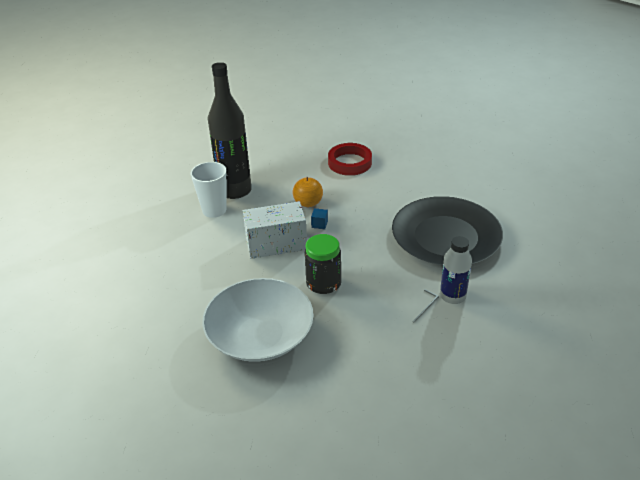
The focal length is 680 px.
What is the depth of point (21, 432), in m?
1.07
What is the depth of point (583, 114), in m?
1.76
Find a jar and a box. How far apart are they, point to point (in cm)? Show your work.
Jar: pixel (323, 264), depth ≈ 122.9 cm
Box: pixel (275, 229), depth ≈ 133.2 cm
Offset across the image ≈ 11.3 cm
Depth offset = 133.2 - 122.9 = 10.3 cm
Straight-line distance = sqrt(offset across the image^2 + depth offset^2) = sqrt(11.3^2 + 10.3^2) = 15.3 cm
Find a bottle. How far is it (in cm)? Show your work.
Location: (456, 271)
Edge pixels: (443, 268), (469, 272)
Size in pixels = sqrt((469 - 443)^2 + (272 - 268)^2) = 26 px
Real size ≈ 4.5 cm
Distance from the camera = focal length * real size / size in pixels = 680 * 4.5 / 26 = 117.7 cm
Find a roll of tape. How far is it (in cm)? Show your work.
Location: (347, 167)
Edge pixels: (328, 159), (371, 159)
Size in pixels = 371 - 328 = 43 px
Real size ≈ 10.0 cm
Distance from the camera = focal length * real size / size in pixels = 680 * 10.0 / 43 = 158.1 cm
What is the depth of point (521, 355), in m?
1.16
